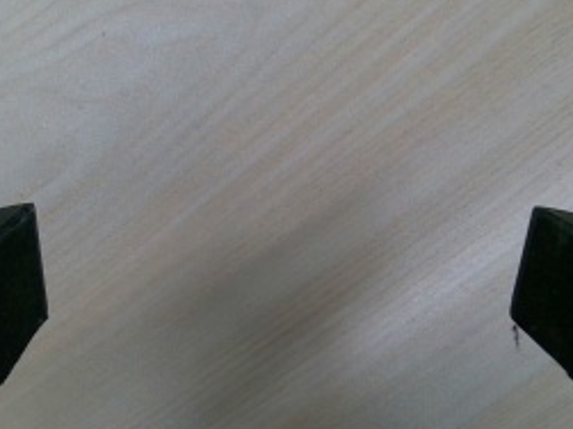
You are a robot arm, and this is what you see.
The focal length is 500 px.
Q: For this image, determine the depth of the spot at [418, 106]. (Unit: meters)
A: 0.146 m
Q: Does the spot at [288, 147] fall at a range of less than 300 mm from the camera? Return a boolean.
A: true
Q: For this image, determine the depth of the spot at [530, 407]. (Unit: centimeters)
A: 14.8 cm
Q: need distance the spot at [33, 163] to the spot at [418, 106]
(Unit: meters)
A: 0.113 m
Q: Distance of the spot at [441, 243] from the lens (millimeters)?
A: 146 mm
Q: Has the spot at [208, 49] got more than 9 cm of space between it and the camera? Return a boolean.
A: true
